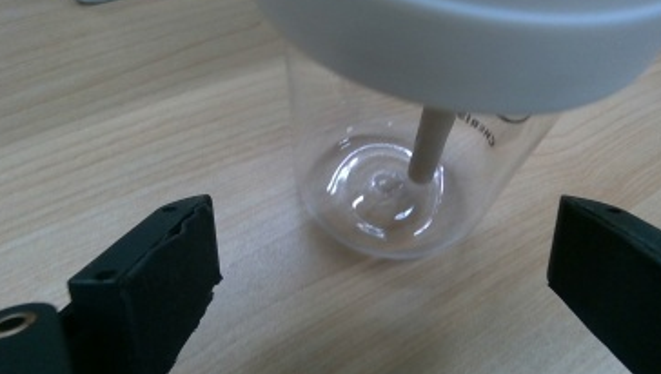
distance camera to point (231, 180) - 0.157 meters.
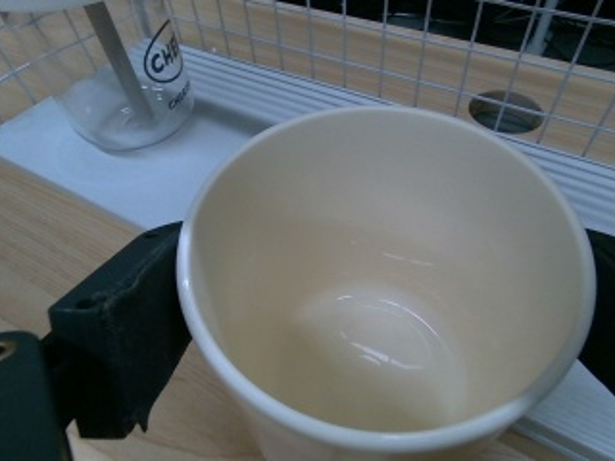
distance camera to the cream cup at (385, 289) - 0.147 meters.
